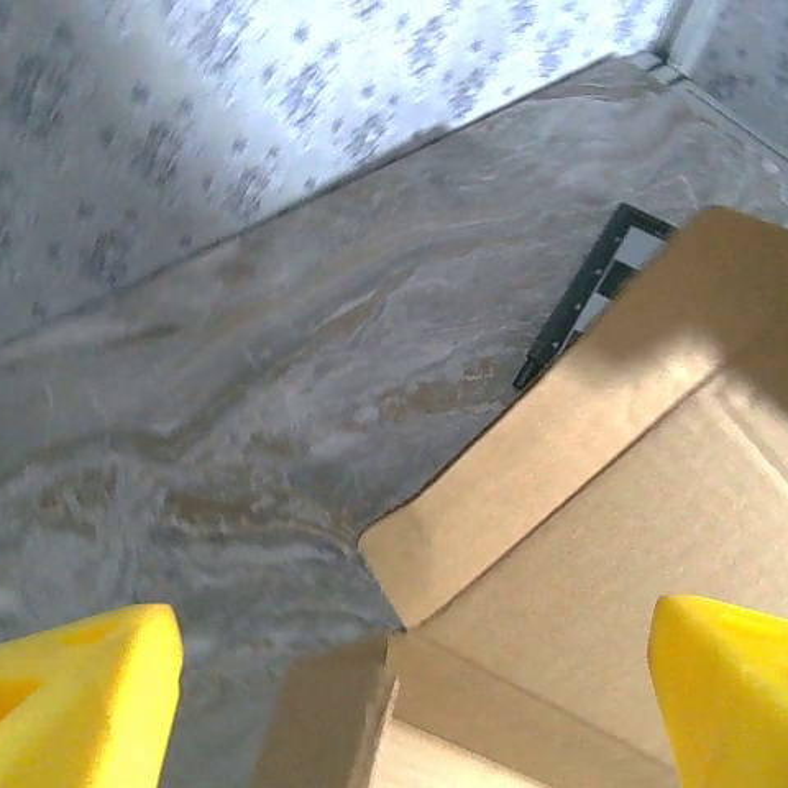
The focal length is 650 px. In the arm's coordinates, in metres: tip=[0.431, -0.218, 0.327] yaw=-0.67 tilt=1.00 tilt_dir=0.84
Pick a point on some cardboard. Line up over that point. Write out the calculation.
Cardboard: at (772, 360)
Going straight down, the gripper lands at: (365, 750)
Gap right in the picture ~ 0.096 m
Gap up in the picture ~ 0.075 m
Picture right, in the arm's axes = (cos(yaw), sin(yaw)) = (cos(-0.67), sin(-0.67)) = (0.784, -0.621)
Picture up, in the arm's axes = (-sin(yaw), cos(yaw)) = (0.621, 0.784)
Move = gap right * picture right + gap up * picture up = 0.096 * (0.784, -0.621) + 0.075 * (0.621, 0.784) = (0.122, -0.001) m
Target = tip + move = (0.431, -0.218) + (0.122, -0.001) = (0.553, -0.219) m
Length of the move = sqrt(0.122**2 + (-0.001)**2) = 0.122 m
Lined up before the move (within 0.02 m)? 0.122 >= 0.02, so no
